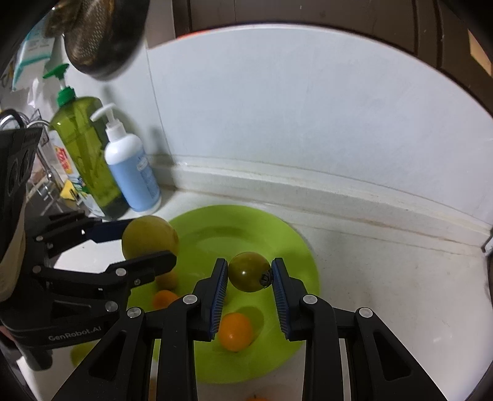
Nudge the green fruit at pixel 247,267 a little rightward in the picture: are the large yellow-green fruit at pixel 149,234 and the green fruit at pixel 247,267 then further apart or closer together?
Further apart

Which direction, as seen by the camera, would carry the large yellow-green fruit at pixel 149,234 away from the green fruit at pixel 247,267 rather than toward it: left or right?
Left

